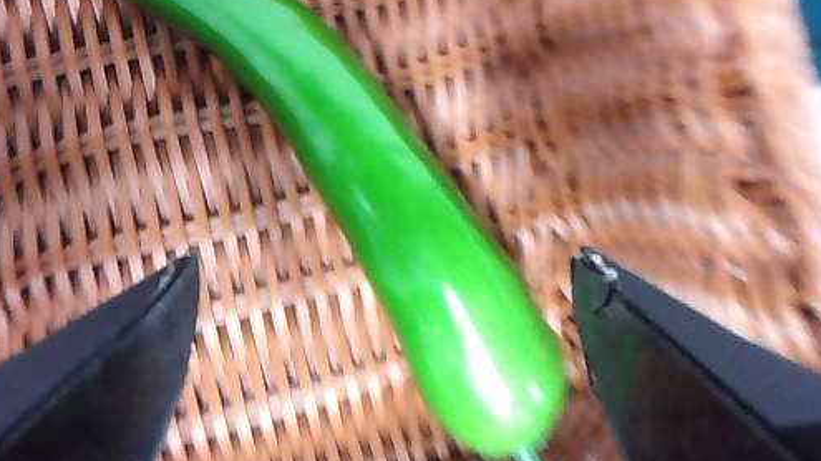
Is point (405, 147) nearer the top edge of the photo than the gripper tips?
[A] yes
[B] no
A
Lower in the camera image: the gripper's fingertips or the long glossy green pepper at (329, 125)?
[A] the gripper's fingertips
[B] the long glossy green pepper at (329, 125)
A
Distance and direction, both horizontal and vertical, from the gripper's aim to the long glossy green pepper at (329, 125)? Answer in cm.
left 1.3 centimetres, up 1.8 centimetres
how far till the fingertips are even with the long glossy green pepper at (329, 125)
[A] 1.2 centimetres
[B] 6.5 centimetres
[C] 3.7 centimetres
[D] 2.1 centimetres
C
